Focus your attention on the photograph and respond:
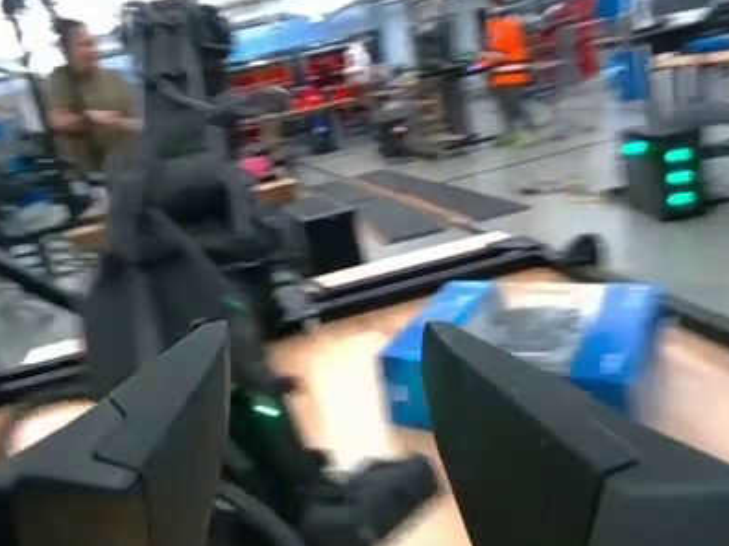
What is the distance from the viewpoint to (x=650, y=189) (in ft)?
11.407

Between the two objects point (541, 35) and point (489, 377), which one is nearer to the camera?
point (489, 377)

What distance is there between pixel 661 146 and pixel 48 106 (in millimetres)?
3082

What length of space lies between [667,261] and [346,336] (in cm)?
261.2

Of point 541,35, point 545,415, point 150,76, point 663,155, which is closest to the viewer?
point 545,415

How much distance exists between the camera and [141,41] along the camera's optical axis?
37.2cm

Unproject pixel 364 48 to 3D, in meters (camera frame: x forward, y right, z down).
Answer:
(5.242, -0.016, -2.000)

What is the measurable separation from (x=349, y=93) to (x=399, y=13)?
2.602 feet

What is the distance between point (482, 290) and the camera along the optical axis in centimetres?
58.4

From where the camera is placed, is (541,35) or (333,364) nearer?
(333,364)

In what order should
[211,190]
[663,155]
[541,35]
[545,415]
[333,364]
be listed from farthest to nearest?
[541,35], [663,155], [333,364], [211,190], [545,415]

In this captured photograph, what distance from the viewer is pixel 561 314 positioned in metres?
0.517

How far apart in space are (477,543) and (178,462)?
0.150ft

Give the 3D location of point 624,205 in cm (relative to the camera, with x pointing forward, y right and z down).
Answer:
(377.5, 152.4, -40.8)

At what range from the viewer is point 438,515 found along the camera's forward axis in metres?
0.388

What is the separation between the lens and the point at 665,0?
3746 mm

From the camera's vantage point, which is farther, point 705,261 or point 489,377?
point 705,261

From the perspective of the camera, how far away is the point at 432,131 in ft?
18.066

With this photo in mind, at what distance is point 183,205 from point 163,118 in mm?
69

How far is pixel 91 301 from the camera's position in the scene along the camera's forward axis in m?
0.222

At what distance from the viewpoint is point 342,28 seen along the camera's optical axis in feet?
16.919

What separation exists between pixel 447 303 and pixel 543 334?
0.097 m

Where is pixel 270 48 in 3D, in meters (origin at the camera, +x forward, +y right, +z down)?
(5.110, -0.845, -1.996)
